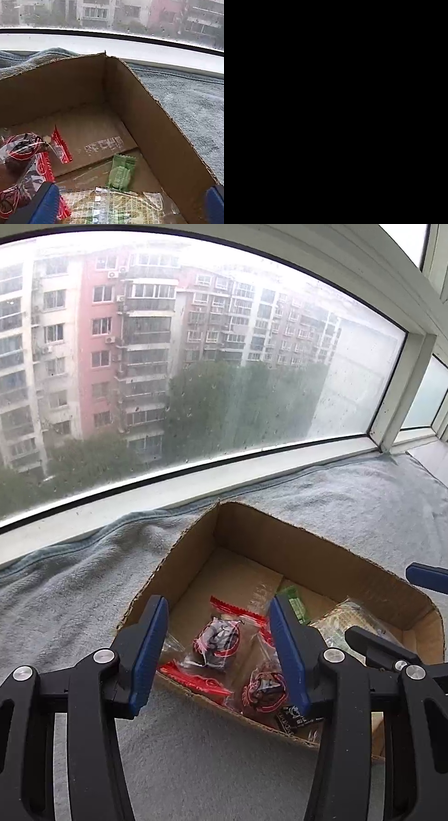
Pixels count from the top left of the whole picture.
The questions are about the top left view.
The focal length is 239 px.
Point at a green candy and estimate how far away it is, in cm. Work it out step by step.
Location: (122, 172)
Edges: (110, 170), (133, 175)
Size in the image = √((133 − 110)² + (175 − 170)²) = 24 px
Physical size ≈ 2.3 cm
Distance from the camera = focal length × physical size / size in the image = 239 × 2.3 / 24 = 22.9 cm
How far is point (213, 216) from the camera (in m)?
0.098
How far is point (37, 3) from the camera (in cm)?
29.1
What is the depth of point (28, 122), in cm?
24.3
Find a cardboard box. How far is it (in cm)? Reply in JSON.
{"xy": [168, 128], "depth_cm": 20.0}
